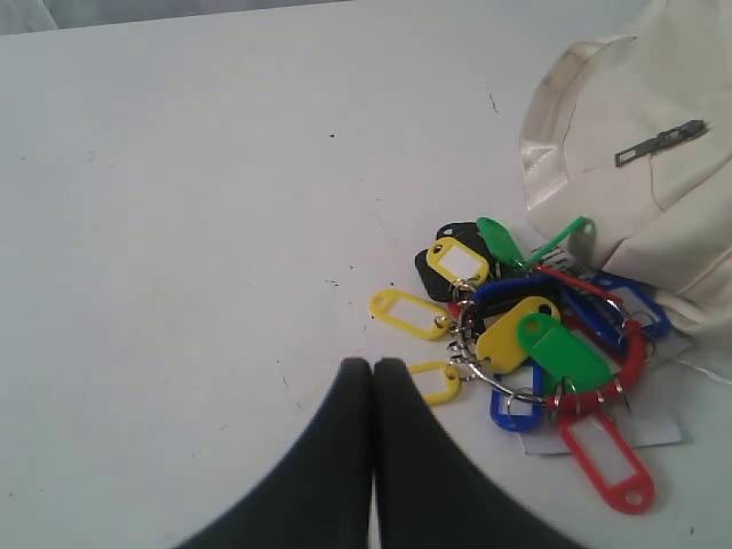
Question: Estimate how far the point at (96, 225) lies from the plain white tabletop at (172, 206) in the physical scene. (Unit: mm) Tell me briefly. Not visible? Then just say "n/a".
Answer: ~50 mm

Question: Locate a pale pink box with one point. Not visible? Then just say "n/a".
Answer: n/a

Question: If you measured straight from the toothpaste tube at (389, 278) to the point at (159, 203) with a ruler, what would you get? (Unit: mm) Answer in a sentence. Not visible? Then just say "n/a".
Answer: n/a

